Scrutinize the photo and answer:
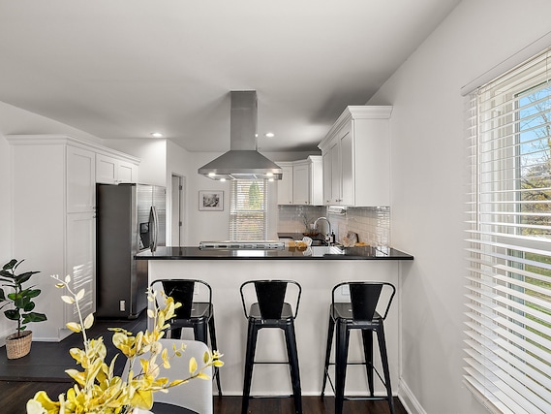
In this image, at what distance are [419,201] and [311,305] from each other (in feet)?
3.82

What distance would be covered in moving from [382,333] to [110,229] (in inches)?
134

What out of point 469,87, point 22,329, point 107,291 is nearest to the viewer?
point 469,87

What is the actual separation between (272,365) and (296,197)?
11.9 ft

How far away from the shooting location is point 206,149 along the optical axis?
6079 millimetres

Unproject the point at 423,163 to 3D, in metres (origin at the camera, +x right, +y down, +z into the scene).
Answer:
(0.98, -0.29, 2.13)

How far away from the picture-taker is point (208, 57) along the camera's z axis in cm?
233

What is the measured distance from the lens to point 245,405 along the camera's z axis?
2176mm

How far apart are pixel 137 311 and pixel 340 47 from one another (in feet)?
12.2

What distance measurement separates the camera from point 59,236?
3406 mm

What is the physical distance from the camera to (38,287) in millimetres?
3425

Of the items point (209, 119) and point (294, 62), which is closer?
point (294, 62)

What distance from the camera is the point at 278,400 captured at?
99.1 inches

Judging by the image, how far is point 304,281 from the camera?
2.60m

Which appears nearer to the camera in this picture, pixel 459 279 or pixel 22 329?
pixel 459 279

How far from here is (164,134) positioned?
4.79 m

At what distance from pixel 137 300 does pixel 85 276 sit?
674 millimetres

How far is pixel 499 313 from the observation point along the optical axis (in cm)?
146

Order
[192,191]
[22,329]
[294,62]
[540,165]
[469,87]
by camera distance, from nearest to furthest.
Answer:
[540,165] < [469,87] < [294,62] < [22,329] < [192,191]

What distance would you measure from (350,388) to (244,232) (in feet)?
13.3

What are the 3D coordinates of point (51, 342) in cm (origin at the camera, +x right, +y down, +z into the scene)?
(-240, 146, 340)

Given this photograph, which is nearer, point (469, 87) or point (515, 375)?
point (515, 375)

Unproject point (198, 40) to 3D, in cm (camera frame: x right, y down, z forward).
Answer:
(-50, -109, 208)
